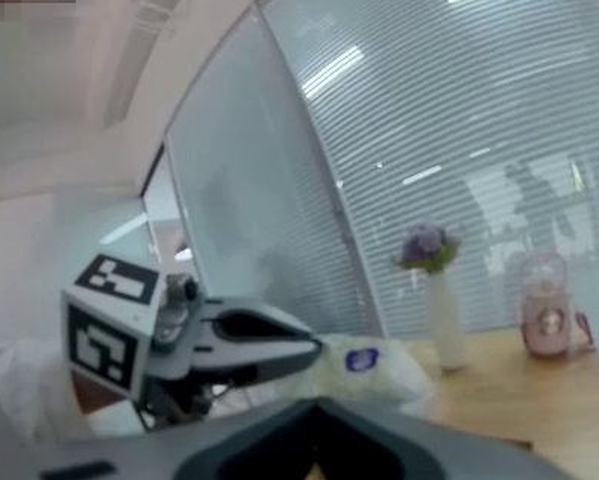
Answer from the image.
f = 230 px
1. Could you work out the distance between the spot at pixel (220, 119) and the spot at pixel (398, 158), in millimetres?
916
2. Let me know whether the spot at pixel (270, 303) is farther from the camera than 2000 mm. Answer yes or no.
no
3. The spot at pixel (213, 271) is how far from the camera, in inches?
50.9
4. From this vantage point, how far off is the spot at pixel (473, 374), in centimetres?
32.1
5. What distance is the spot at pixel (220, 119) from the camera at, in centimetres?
111.9
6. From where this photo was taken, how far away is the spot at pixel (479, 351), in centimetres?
39.5
